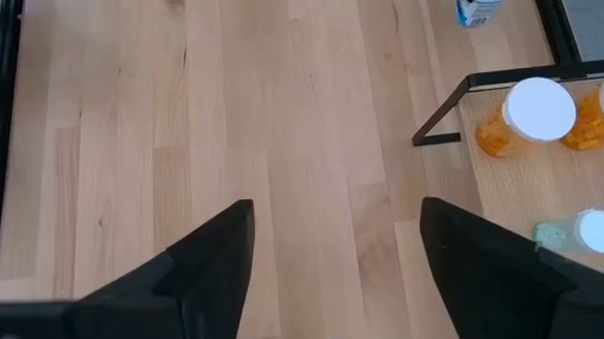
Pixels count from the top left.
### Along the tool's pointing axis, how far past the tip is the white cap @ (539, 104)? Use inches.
~6.2 in

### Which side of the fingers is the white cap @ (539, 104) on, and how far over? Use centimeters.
right by 14.6 cm

